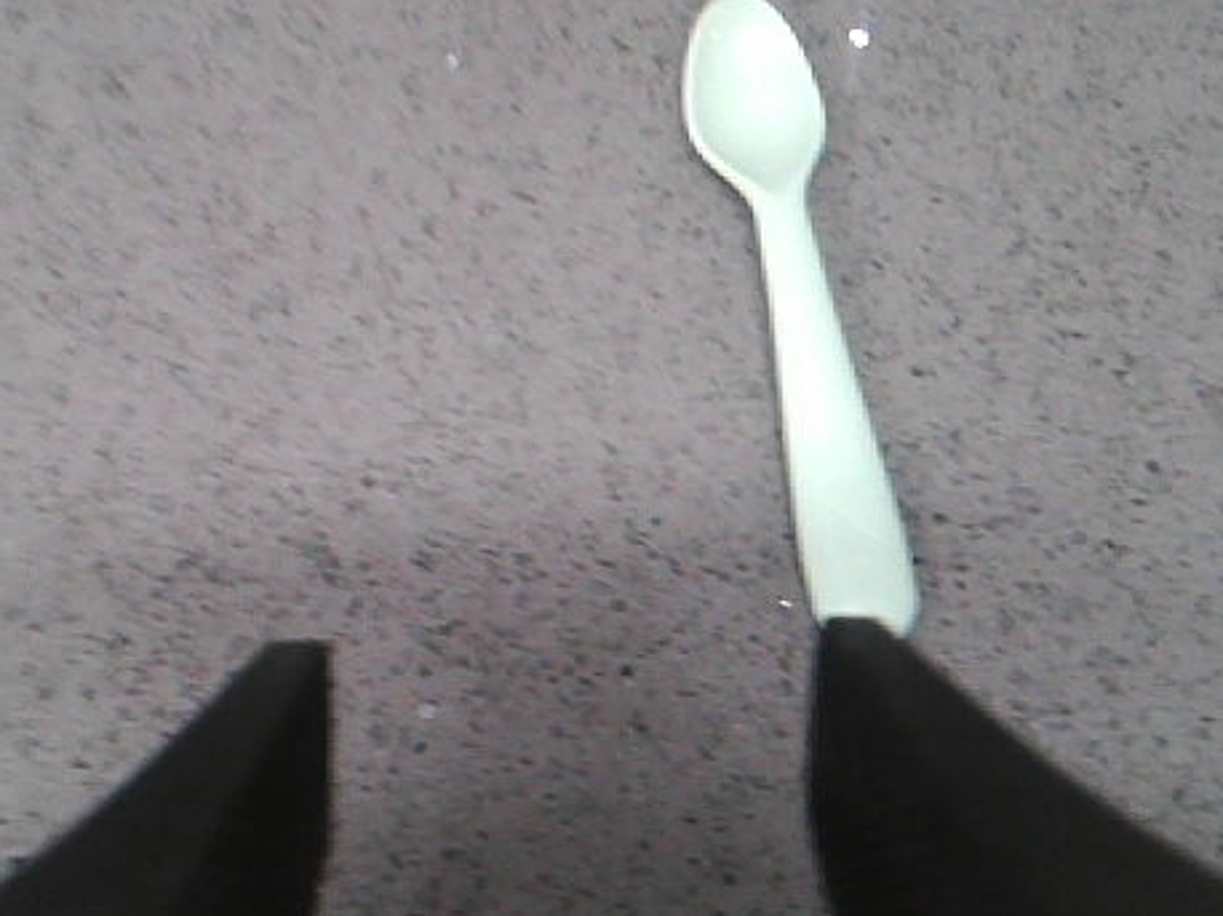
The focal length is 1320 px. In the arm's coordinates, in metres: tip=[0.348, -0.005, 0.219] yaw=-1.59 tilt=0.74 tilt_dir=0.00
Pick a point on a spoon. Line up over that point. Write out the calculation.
Spoon: pixel (751, 100)
Going straight down, the gripper lands at: (555, 807)
Gap right in the image ≈ 0.046 m
Gap up in the image ≈ 0.163 m
Image right, in the arm's axes = (cos(yaw), sin(yaw)) = (cos(-1.59), sin(-1.59)) = (-0.019, -1.000)
Image up, in the arm's axes = (-sin(yaw), cos(yaw)) = (1.000, -0.019)
Move = gap right × image right + gap up × image up = 0.046 × (-0.019, -1.000) + 0.163 × (1.000, -0.019) = (0.162, -0.049) m
Goal = tip + move = (0.348, -0.005) + (0.162, -0.049) = (0.510, -0.054) m
Length of the move = √(0.162² + (-0.049)²) = 0.169 m
Lined up already (within 0.02 m)? 0.169 ≥ 0.02, so no
